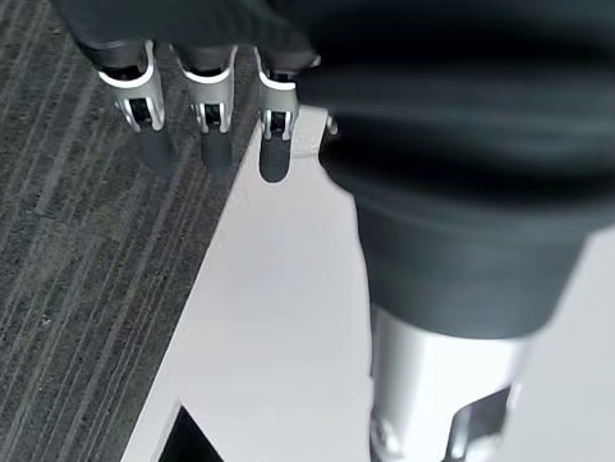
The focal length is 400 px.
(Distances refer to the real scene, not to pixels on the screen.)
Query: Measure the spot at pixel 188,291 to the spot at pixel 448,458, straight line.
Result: 0.672 m.
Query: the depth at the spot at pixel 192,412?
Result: 0.550 m.
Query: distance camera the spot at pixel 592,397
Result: 0.243 m.
